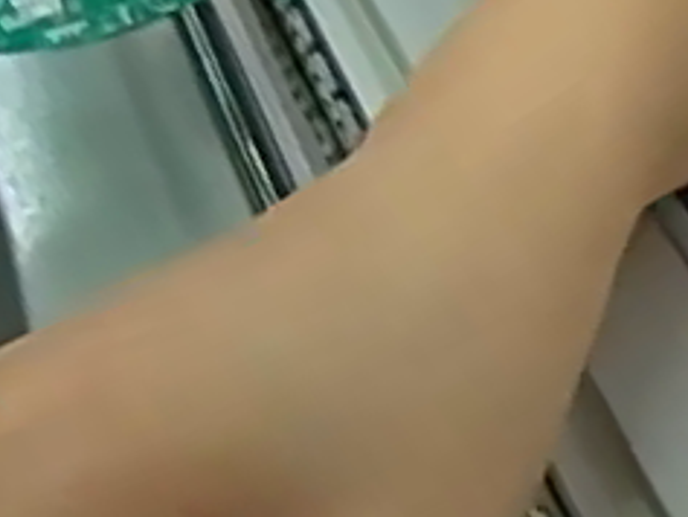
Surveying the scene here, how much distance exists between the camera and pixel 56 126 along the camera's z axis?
585 mm

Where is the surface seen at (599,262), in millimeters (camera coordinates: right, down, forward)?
(39, 1, 246)

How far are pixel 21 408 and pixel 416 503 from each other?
51 mm

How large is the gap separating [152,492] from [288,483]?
1.7 centimetres

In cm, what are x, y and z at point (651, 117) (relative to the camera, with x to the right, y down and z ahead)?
(4.9, -2.3, 26.1)

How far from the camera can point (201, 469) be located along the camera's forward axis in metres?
0.202

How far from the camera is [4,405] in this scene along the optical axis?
207mm

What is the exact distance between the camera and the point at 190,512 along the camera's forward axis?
7.98 inches

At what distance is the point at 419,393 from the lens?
21.2 centimetres

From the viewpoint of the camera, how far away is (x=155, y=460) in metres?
0.200

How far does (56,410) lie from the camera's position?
0.201 meters

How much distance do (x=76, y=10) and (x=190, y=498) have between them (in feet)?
0.707

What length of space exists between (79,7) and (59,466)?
0.711 ft

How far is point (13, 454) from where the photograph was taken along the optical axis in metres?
0.198

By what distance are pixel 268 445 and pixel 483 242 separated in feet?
0.155

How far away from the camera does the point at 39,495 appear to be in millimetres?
196

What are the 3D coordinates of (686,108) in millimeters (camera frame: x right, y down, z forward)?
(58, -25, 274)
